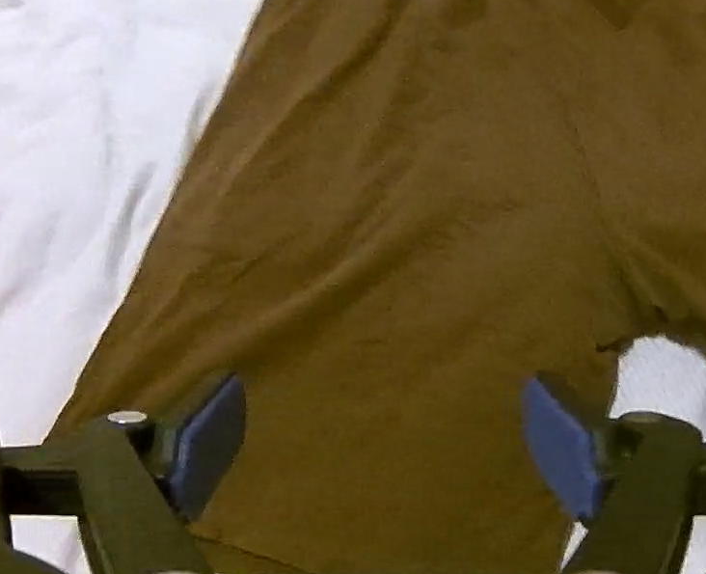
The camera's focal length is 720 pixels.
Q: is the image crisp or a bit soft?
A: a bit soft and grainy
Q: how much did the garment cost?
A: can't tell from the photo
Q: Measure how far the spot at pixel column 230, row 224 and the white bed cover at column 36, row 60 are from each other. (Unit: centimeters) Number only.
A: 26.5
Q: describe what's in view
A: A brown garment, probably shorts, lies spread on a white cloth surface, with two blue-padded gripper fingers at the bottom of the frame.
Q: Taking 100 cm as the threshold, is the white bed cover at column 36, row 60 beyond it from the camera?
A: No
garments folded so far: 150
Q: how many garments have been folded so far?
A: 150 garments have been folded so far.
